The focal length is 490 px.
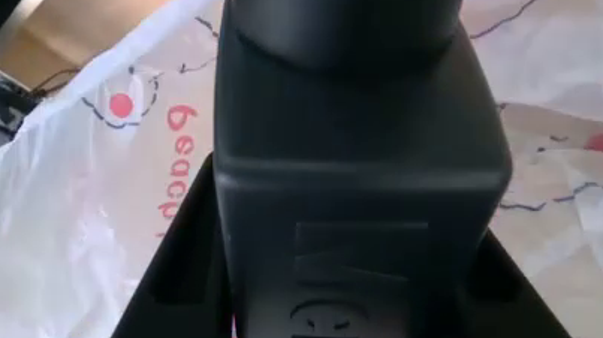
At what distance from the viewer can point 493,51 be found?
8.57 inches

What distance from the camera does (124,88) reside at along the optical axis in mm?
211

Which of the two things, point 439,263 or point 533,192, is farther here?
point 533,192

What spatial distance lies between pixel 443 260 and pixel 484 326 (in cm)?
1.6

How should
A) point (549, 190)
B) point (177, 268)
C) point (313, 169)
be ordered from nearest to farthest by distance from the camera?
1. point (313, 169)
2. point (177, 268)
3. point (549, 190)

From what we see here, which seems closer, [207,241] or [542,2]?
[207,241]

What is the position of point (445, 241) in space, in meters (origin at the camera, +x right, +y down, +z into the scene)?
(0.019, 0.010, 0.066)

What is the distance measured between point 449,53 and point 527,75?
0.504ft

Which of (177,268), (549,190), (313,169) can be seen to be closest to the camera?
(313,169)

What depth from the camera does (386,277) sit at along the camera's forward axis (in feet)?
0.236

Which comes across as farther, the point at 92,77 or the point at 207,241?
the point at 92,77

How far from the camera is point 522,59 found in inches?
8.14

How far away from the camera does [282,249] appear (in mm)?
67

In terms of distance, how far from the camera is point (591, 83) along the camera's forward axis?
0.599ft

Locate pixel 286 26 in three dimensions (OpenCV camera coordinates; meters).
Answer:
(-0.002, -0.018, 0.063)

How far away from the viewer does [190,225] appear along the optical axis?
0.092 meters

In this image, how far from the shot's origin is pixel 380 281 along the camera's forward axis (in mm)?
73

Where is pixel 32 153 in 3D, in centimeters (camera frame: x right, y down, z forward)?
(-10.8, -0.6, 19.5)

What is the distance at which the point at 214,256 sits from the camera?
0.086 metres

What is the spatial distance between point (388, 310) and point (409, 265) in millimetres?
13

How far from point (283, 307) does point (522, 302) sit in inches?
1.52

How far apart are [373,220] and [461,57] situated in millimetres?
26

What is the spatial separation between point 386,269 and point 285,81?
0.030 meters
